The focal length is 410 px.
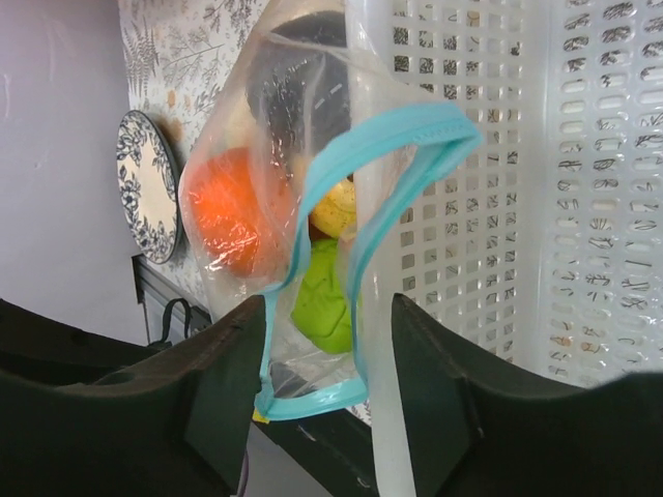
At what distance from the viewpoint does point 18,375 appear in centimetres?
14.8

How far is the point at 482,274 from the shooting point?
21.0cm

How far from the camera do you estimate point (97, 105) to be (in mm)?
618

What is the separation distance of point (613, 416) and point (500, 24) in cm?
20.2

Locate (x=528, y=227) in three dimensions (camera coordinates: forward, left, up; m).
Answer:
(0.219, -0.107, 0.014)

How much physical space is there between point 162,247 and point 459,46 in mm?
530

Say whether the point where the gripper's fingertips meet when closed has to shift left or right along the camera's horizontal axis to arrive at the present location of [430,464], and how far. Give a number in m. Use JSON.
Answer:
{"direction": "right", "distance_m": 0.024}

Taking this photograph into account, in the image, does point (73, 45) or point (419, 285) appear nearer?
point (419, 285)

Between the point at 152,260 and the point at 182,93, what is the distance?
261 millimetres

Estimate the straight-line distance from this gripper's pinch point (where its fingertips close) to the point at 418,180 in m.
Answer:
0.057

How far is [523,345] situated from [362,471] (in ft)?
0.760

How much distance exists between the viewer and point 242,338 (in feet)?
0.369

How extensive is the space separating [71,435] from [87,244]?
726 millimetres

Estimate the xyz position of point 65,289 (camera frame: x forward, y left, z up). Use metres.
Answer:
(0.662, 0.437, -0.060)

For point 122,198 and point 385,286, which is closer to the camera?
point 385,286

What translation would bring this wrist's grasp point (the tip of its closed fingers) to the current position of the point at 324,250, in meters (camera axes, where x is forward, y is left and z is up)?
(0.095, 0.003, 0.021)

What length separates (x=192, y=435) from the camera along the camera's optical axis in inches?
2.91

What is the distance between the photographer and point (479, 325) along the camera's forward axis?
21.7cm

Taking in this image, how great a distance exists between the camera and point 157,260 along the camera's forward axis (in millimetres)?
605

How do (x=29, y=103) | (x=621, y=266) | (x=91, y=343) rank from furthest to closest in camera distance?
1. (x=29, y=103)
2. (x=621, y=266)
3. (x=91, y=343)

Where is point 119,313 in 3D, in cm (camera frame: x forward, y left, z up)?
(73.9, 38.8, -11.0)

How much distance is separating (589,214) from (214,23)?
38.7cm

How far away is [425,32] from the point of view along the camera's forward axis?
0.555ft

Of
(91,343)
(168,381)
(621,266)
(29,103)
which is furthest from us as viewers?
(29,103)

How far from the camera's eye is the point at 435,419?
0.289 feet

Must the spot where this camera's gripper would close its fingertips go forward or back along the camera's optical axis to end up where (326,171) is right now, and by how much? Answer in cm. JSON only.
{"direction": "back", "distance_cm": 2.0}
